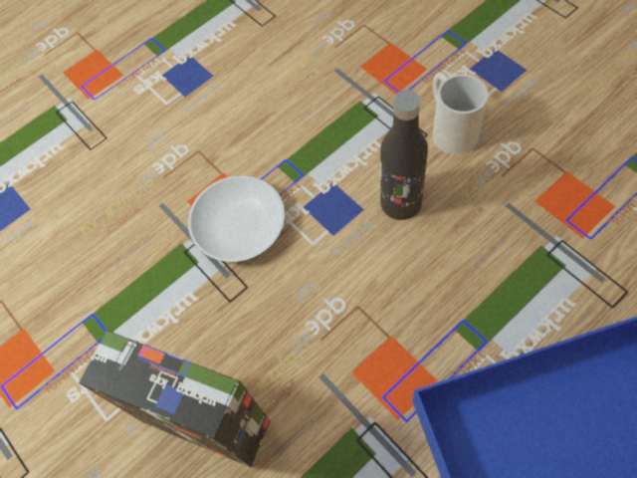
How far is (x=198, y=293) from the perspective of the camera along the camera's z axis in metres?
0.906

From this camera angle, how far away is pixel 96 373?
656 millimetres

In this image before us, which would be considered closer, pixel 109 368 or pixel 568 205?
pixel 109 368

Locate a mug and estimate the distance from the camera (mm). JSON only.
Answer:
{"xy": [456, 124], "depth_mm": 908}

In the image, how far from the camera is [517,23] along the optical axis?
107.6 centimetres

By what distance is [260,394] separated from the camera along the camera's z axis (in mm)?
834

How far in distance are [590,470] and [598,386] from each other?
10.1cm

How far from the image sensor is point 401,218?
925mm

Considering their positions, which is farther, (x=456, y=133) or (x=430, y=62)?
(x=430, y=62)

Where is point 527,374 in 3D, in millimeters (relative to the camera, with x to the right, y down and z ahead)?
(261, 170, 814)

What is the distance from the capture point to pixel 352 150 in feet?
3.249

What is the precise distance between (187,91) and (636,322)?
748 millimetres

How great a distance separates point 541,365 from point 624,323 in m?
0.111

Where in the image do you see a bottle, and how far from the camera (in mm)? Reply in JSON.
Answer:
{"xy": [403, 159], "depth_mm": 799}

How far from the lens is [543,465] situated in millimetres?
765

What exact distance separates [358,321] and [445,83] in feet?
1.159

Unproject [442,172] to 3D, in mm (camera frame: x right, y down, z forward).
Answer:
(183, -98, 960)

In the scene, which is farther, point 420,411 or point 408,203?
point 408,203

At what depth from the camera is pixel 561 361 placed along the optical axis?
0.817 meters
